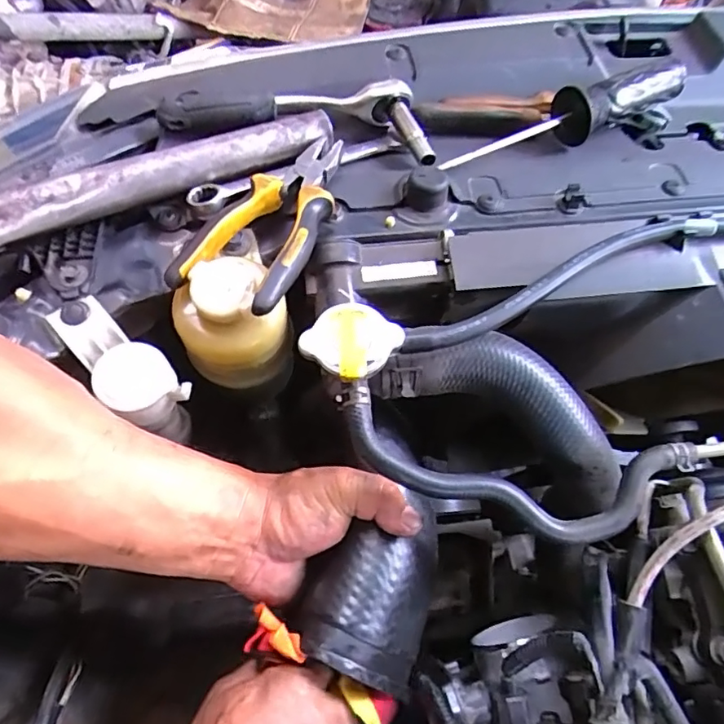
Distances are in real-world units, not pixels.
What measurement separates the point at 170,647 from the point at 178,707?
1.70 inches

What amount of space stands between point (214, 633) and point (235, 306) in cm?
28.8

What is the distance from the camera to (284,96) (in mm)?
427

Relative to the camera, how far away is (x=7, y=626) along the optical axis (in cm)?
42.2

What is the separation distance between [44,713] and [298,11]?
190.1 cm

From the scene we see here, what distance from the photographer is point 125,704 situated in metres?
0.423

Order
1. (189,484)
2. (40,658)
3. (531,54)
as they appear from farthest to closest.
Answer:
1. (531,54)
2. (40,658)
3. (189,484)

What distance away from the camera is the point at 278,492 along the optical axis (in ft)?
1.100

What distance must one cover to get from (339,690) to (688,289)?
0.336 m

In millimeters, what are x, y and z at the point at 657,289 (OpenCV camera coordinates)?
(193, -48, 358)

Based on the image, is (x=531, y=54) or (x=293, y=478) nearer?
(x=293, y=478)

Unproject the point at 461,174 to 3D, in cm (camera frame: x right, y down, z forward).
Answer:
(7.6, -14.3, 41.8)

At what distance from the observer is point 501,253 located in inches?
14.61

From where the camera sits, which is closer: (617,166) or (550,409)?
(550,409)

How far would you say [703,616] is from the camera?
32.5 centimetres

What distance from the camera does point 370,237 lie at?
1.273ft

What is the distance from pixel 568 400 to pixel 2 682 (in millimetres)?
452

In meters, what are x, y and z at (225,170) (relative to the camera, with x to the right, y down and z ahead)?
(-0.099, -0.138, 0.396)

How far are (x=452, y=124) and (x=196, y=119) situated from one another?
0.677ft

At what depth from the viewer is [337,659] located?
1.006 ft

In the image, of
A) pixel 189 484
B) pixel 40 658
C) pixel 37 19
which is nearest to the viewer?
pixel 189 484

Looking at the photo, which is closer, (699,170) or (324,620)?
(324,620)

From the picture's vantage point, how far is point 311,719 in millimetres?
299
